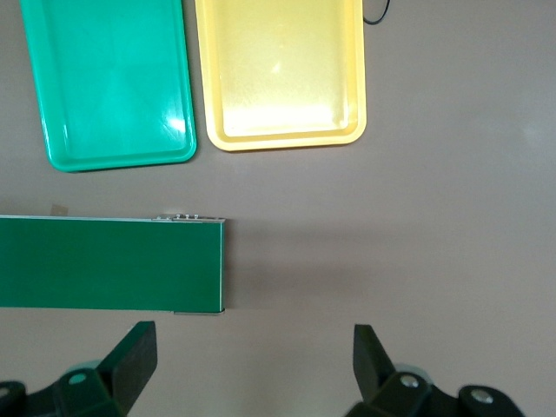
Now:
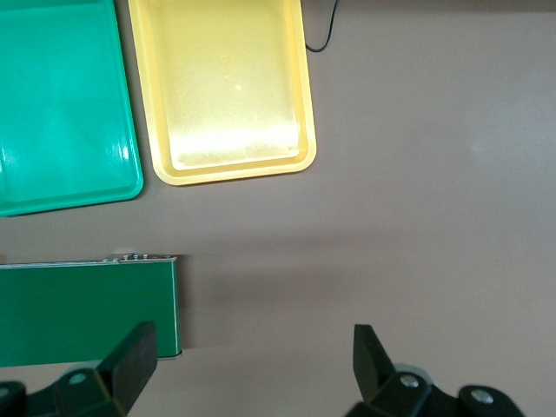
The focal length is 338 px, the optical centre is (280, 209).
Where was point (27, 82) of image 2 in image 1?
[93, 45]
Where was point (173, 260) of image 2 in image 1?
[222, 221]
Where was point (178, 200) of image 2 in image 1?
[228, 165]
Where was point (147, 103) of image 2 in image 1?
[204, 69]
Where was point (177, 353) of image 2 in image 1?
[220, 310]
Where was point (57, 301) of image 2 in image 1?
[114, 252]
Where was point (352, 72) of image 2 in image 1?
[407, 46]
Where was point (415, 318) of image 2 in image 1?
[451, 297]
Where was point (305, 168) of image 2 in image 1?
[353, 140]
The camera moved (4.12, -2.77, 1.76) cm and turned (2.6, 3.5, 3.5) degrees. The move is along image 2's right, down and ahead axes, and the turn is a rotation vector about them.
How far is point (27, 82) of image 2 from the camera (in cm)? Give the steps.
Match in image 1: (93, 45)
Lens distortion: small
Without the rotation = (93, 45) rotated by (-2.6, -3.5, -3.5) degrees = (60, 70)
Disparity in x = 60 - 27 = 33 px
Pixels from centre = 60 - 280 = -220 px
Depth = (focal length × move right - pixels from centre × move ahead) / disparity = (338 × 4.12 - (-220) × 1.76) / 33 = (1392.56 - (-387.2)) / 33 = 1779.76 / 33 = 53.9 cm
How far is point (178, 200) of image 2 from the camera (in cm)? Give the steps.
Match in image 1: (228, 165)
Lens distortion: small
Without the rotation = (228, 165) rotated by (-2.6, -3.5, -3.5) degrees = (205, 184)
Disparity in x = 205 - 178 = 27 px
Pixels from centre = 205 - 280 = -75 px
Depth = (focal length × move right - pixels from centre × move ahead) / disparity = (338 × 4.12 - (-75) × 1.76) / 27 = (1392.56 - (-132)) / 27 = 1524.56 / 27 = 56.5 cm
